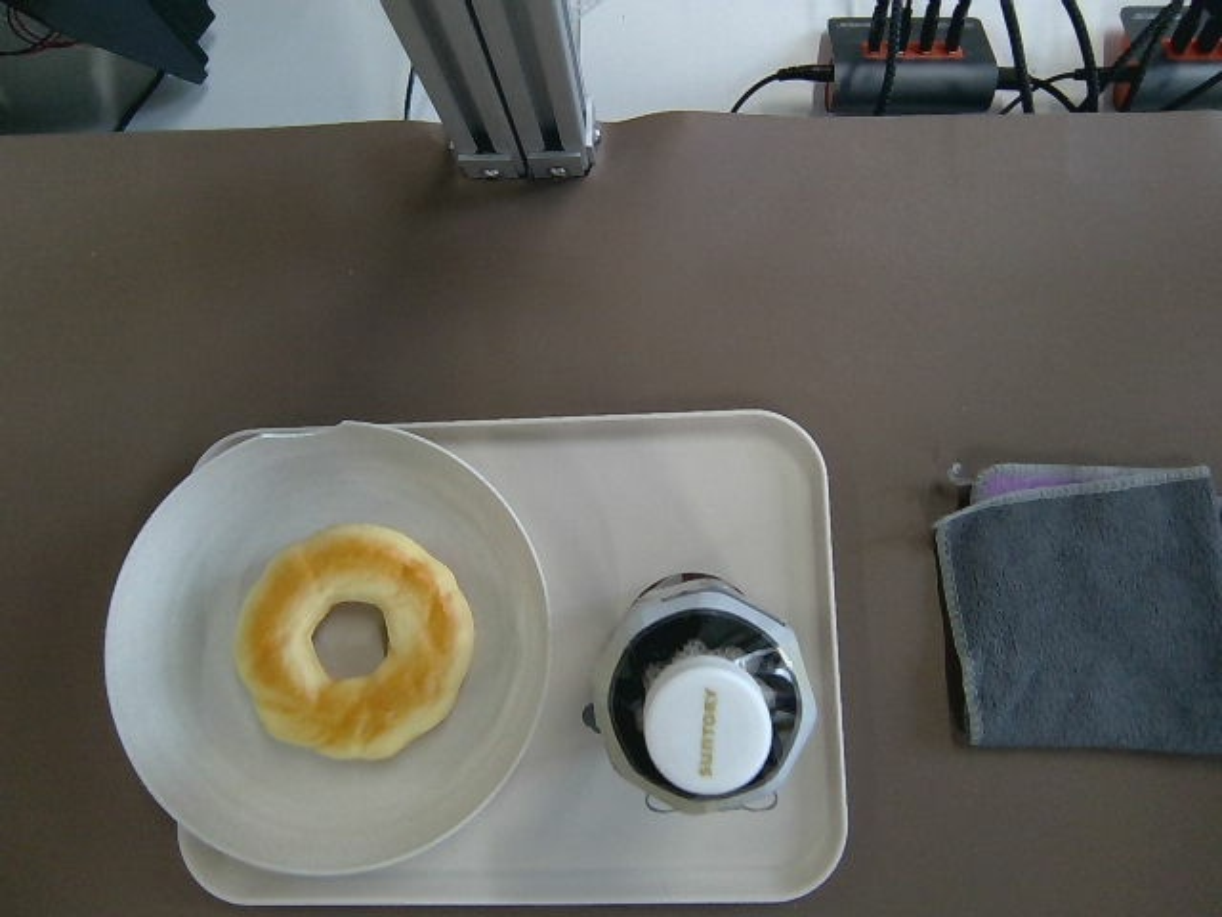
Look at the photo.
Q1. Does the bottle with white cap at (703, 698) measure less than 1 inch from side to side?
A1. No.

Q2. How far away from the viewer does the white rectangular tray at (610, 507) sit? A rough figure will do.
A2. 17 inches.

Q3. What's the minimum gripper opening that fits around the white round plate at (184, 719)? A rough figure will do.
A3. 8 inches.

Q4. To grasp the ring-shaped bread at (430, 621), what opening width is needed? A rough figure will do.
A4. 4 inches.

